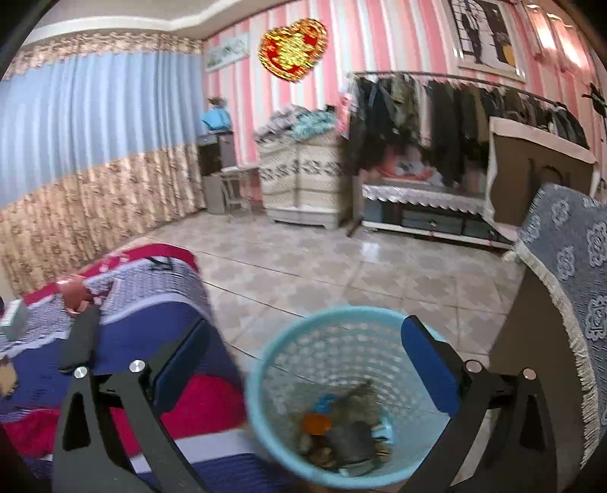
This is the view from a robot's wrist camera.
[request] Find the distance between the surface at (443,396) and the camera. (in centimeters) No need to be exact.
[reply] 6 centimeters
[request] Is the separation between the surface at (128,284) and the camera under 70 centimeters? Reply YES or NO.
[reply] YES
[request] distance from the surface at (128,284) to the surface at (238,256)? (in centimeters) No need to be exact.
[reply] 126 centimeters
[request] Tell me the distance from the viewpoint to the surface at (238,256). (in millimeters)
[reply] 1644 millimeters
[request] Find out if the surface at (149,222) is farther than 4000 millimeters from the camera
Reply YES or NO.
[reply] NO
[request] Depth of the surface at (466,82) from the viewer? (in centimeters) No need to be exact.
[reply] 114 centimeters
